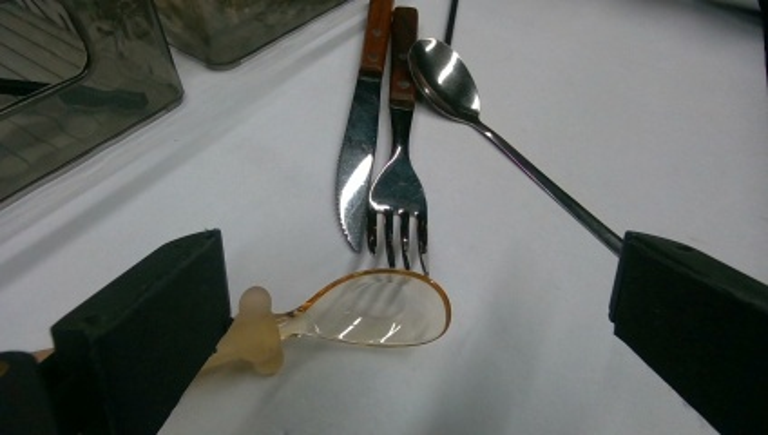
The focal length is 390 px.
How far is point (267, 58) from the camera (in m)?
0.22
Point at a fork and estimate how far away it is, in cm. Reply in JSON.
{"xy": [395, 196], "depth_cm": 16.2}
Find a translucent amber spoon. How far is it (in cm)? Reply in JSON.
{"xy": [383, 309], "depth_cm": 13.1}
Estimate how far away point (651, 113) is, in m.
0.22
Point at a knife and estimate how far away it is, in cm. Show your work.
Position in the image: (359, 145)
Opposite edges: (348, 122), (377, 126)
Apparent size = √((377 - 348)² + (126 - 122)²) = 29 px
Real size ≈ 1.4 cm
Depth = focal length · real size / apparent size = 390 · 1.4 / 29 = 18.8 cm
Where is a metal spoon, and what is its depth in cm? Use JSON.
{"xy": [444, 80], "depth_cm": 19.9}
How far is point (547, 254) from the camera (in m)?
0.15
